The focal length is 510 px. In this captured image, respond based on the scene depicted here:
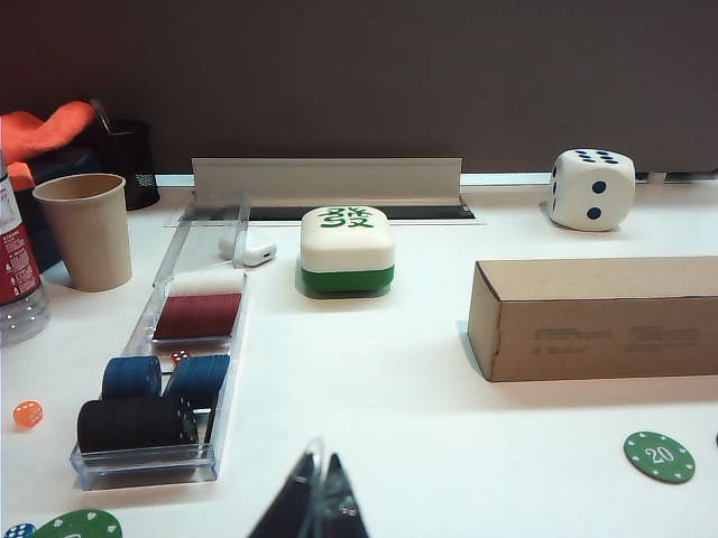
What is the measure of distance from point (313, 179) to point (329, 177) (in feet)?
0.072

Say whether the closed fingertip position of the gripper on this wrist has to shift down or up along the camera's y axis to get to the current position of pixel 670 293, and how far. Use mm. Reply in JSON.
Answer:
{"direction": "up", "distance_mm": 22}

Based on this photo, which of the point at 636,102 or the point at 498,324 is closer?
the point at 498,324

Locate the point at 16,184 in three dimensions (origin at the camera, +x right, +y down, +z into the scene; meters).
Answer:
(-0.319, -0.078, 0.462)

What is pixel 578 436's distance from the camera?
32.0cm

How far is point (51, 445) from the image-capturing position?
0.311 meters

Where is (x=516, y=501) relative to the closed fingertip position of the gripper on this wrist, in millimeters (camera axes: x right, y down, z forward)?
(90, 88, 183)

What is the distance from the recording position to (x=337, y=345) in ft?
1.326

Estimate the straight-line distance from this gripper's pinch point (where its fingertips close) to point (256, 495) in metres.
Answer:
0.210

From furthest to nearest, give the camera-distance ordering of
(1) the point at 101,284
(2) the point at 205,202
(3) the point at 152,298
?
(2) the point at 205,202 > (1) the point at 101,284 > (3) the point at 152,298

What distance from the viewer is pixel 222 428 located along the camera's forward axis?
32.3 cm

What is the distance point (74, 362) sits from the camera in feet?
1.256

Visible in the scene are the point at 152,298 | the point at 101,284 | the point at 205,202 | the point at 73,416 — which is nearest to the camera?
the point at 73,416

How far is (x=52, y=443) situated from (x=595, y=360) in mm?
361

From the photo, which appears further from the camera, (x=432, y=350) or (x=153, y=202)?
(x=153, y=202)

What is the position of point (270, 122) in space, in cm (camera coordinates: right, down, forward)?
(-13.3, -20.2, 69.8)

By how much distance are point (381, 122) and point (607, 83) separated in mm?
314

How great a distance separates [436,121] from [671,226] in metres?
0.329

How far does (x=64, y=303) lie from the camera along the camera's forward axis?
460mm

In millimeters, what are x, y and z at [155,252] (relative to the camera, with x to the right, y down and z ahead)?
(-232, -19, 555)

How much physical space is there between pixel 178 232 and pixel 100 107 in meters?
0.217

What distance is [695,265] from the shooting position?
390mm

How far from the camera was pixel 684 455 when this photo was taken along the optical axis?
0.305 meters

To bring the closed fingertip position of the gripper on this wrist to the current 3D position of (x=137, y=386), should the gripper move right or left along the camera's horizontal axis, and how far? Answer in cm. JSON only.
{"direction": "left", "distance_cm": 13.0}

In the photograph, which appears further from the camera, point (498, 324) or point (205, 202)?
point (205, 202)

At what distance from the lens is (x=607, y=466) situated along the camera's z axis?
0.299 meters

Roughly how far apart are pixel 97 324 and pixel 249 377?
0.157m
